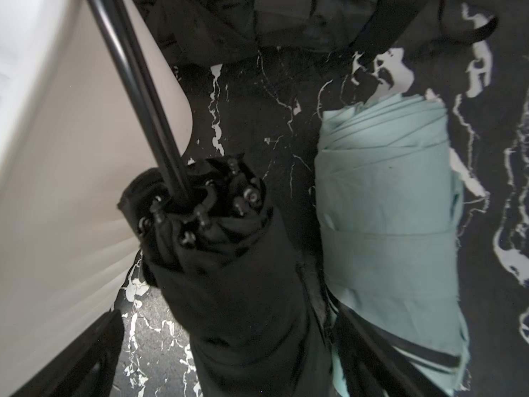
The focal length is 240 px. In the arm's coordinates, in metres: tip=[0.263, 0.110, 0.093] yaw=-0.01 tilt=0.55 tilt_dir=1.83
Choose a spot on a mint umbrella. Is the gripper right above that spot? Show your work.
Mint umbrella: at (389, 229)
Going straight down, the gripper lands at: (248, 269)
Offset right in the picture ≈ 0.073 m
Offset up in the picture ≈ 0.034 m
Picture right, in the arm's axes = (cos(yaw), sin(yaw)) = (cos(-0.01), sin(-0.01)) = (1.000, -0.010)
Picture up, in the arm's axes = (-sin(yaw), cos(yaw)) = (0.010, 1.000)
Move = offset right × picture right + offset up × picture up = 0.073 × (1.000, -0.010) + 0.034 × (0.010, 1.000) = (0.073, 0.033) m
New position = tip + move = (0.263, 0.110) + (0.073, 0.033) = (0.336, 0.143) m
Distance to move = √(0.073² + 0.033²) = 0.080 m
Lined up (within 0.02 m)? 0.080 ≥ 0.02, so no
